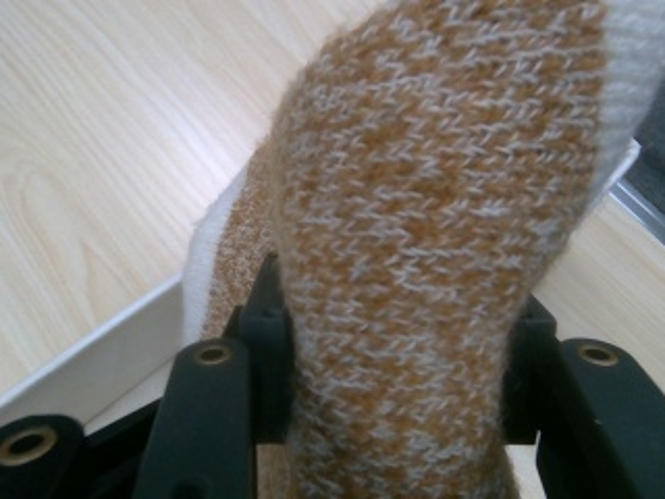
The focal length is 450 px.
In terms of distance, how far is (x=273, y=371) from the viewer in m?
0.076

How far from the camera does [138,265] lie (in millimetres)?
309

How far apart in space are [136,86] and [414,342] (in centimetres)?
36.2

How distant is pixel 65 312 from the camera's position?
295mm

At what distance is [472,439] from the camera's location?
7.1 cm

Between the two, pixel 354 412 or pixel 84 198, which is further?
pixel 84 198

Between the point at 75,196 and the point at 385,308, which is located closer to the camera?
the point at 385,308

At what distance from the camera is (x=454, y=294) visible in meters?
0.067

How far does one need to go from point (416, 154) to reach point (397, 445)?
4.5 cm

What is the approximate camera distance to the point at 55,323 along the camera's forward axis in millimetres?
292

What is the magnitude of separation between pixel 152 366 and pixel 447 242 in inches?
9.86

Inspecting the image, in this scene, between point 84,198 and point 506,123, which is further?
point 84,198

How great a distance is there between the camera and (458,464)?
71mm

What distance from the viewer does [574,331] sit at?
323 mm

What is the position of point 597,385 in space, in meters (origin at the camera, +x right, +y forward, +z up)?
(0.037, 0.062, -0.019)

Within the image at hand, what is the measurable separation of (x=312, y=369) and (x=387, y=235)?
0.026 meters

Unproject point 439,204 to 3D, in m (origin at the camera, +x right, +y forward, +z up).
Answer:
(0.015, 0.065, 0.006)
